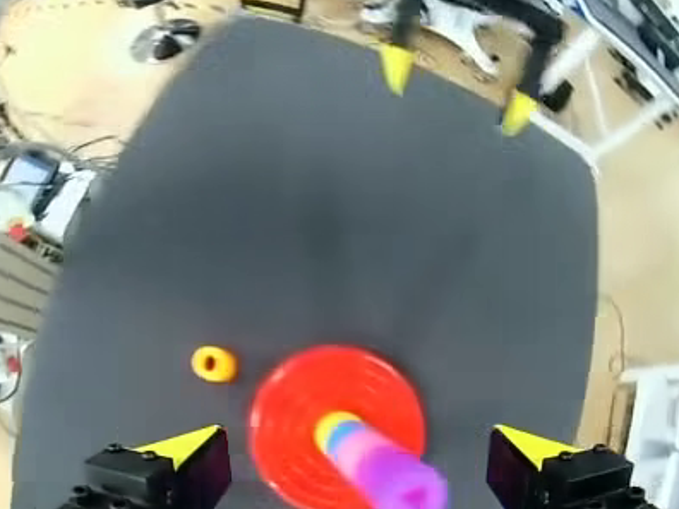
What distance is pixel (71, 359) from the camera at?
30.2 cm.
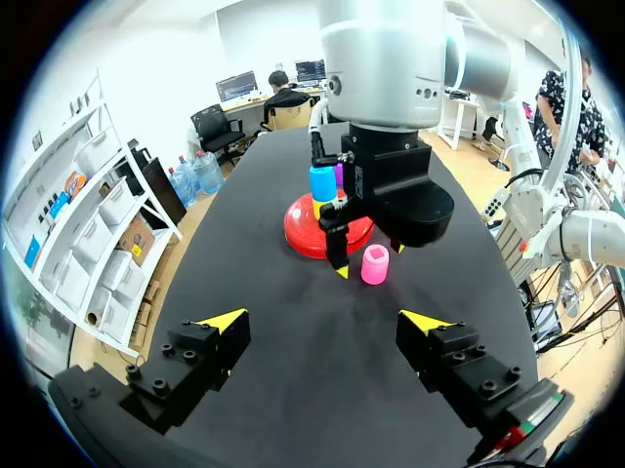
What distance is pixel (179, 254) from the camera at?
141.2 cm.
